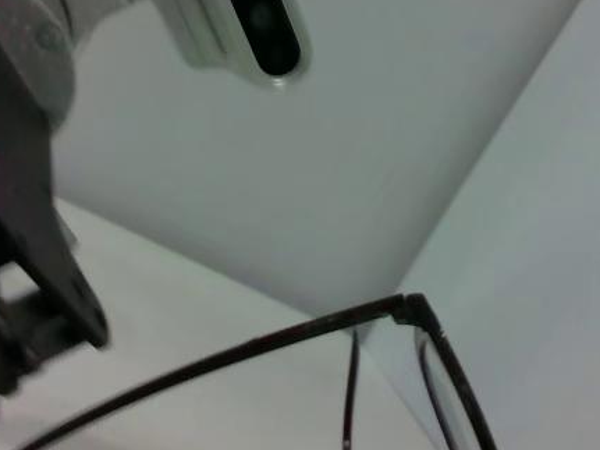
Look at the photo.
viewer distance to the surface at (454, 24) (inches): 29
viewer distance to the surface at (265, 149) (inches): 30
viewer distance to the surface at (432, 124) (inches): 31
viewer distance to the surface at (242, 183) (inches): 30
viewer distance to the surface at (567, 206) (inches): 25
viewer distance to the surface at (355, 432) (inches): 27
